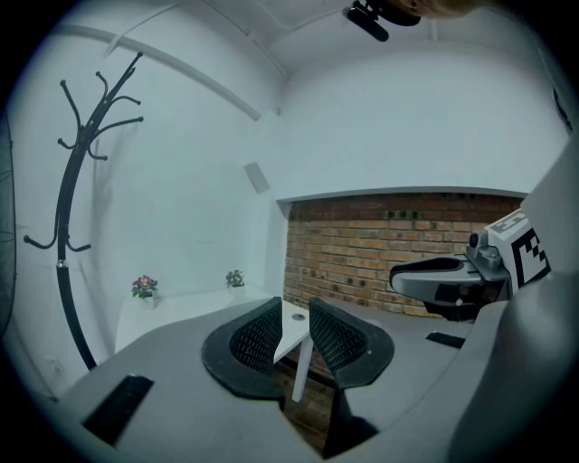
Of the spot at pixel (277, 336) and the spot at pixel (225, 298), the one nearer the lens is the spot at pixel (277, 336).
The picture puts the spot at pixel (251, 123) at a depth of 949 millimetres.
In camera coordinates, the spot at pixel (386, 145) has a depth of 598 millimetres.
From the camera's viewpoint, the closer of the spot at pixel (318, 248) and the spot at pixel (191, 222) is the spot at pixel (191, 222).
The spot at pixel (198, 217) is at a depth of 703 millimetres.
